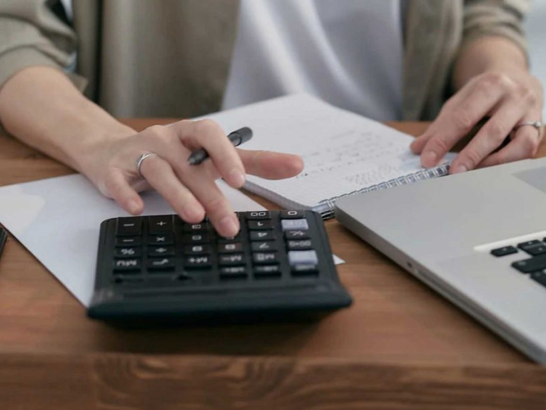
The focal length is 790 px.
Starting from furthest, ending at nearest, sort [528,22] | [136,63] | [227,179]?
[528,22] > [136,63] > [227,179]

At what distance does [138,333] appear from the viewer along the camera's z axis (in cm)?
45

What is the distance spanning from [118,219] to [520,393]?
0.28m

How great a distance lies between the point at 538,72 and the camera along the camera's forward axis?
218 cm

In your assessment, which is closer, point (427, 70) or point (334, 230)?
point (334, 230)

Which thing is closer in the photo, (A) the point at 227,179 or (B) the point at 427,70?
(A) the point at 227,179

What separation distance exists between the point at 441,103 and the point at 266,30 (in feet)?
0.90

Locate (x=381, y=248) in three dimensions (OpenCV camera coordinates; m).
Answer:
(0.07, 0.03, 0.54)

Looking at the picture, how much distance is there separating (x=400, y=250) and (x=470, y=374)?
11 centimetres

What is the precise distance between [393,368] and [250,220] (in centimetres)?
16

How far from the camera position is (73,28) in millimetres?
1018

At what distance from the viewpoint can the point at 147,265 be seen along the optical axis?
47cm

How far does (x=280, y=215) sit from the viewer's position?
54 centimetres

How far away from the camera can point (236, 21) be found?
1010 mm

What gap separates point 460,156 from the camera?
688mm

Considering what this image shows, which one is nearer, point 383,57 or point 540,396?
point 540,396

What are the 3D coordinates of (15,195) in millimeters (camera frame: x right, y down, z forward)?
(-211, -8, 642)

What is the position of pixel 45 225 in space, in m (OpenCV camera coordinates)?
(-0.17, 0.02, 0.59)

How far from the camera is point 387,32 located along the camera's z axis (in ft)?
3.61

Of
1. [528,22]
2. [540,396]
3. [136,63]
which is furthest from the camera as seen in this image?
[528,22]

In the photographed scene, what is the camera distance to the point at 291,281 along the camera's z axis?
0.45 m

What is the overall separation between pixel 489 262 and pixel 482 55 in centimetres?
59

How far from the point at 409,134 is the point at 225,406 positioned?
430mm
